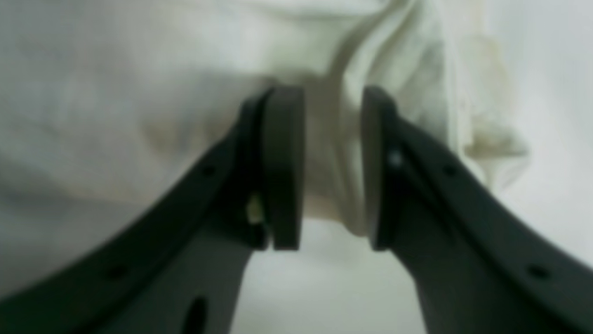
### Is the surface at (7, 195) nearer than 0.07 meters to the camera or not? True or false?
False

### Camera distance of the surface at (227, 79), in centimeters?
About 13.4 centimeters

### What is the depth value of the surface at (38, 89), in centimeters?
About 13.9 centimeters

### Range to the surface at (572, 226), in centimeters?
About 15.4 centimeters

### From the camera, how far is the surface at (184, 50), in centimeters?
About 13.3 centimeters

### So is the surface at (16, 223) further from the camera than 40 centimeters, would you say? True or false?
False

